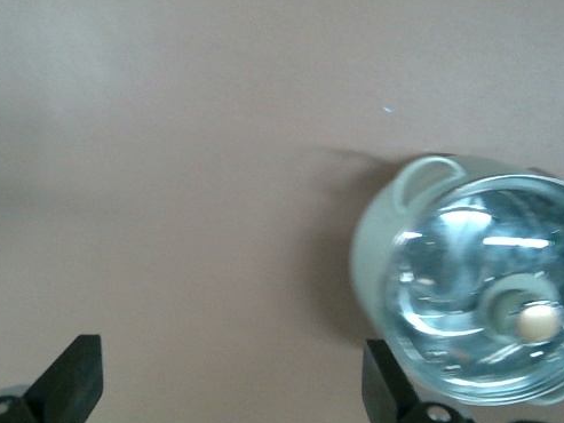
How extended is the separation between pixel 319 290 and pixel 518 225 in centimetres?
24.5

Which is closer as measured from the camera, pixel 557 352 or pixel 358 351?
pixel 557 352

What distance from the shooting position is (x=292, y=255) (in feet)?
1.852

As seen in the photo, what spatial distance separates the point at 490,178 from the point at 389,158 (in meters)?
0.144

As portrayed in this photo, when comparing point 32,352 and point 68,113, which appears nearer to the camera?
point 68,113

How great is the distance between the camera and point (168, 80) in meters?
0.506

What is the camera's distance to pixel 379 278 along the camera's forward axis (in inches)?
17.49

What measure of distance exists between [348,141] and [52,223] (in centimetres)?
37.9

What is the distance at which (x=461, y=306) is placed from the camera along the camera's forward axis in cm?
49.5

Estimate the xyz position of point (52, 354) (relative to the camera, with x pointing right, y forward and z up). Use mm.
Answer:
(-307, 581, -191)

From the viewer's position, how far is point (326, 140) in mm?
532

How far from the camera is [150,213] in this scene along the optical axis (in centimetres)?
54.2

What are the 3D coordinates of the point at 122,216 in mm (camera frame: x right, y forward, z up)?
(-197, 541, -6)

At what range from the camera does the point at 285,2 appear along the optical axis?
49.3cm

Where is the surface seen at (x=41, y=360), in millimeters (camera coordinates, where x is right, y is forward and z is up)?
(-321, 582, -200)

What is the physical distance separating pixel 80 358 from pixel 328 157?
43.6 cm

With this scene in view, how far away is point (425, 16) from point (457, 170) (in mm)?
201

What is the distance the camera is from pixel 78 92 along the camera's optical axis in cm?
50.3

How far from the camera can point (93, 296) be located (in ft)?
1.851

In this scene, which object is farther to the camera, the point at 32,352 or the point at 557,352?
the point at 32,352

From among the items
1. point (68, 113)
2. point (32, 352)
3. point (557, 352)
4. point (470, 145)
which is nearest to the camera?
point (557, 352)

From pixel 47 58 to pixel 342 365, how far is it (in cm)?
53.2

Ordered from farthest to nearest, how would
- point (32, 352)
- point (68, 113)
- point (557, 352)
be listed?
point (32, 352)
point (68, 113)
point (557, 352)
